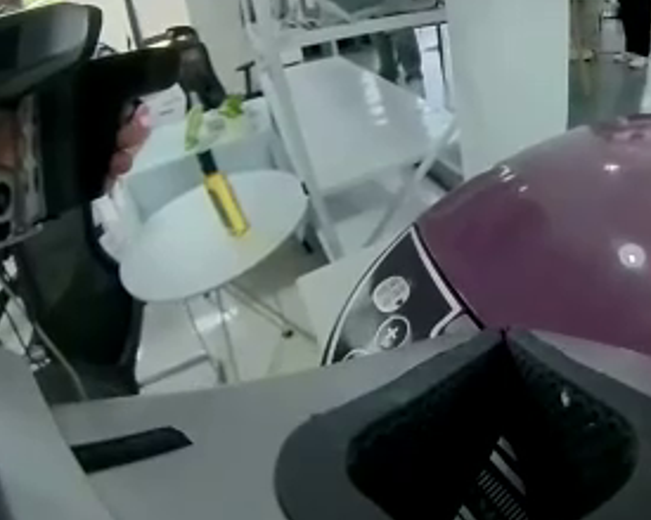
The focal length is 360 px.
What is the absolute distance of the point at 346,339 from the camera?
0.552ft

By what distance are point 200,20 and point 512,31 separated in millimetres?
4752

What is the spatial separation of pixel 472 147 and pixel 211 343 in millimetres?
1340

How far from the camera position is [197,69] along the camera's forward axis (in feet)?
8.01

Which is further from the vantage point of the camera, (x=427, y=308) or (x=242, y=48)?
(x=242, y=48)

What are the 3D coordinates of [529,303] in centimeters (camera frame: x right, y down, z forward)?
(7.2, 2.0, 12.0)

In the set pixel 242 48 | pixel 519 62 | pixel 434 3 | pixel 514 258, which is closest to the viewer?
pixel 514 258

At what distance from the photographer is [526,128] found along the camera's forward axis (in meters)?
0.79

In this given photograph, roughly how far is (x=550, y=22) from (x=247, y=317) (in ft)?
5.24

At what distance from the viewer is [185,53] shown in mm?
2392

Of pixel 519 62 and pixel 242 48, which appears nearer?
pixel 519 62

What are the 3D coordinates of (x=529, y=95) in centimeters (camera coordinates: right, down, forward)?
(48.1, -40.4, 72.3)

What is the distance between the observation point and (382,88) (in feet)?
5.44

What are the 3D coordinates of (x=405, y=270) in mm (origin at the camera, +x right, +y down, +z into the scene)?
(35, 6, 166)

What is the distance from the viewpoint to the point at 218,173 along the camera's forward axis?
2.691ft

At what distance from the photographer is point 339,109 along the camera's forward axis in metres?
1.56

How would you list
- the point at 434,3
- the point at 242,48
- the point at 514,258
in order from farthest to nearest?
the point at 242,48 > the point at 434,3 > the point at 514,258

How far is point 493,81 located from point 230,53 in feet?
14.99

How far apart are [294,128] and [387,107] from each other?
714mm

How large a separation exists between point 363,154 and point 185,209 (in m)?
0.55

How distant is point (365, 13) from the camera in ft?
2.57

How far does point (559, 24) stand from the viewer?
0.60 m
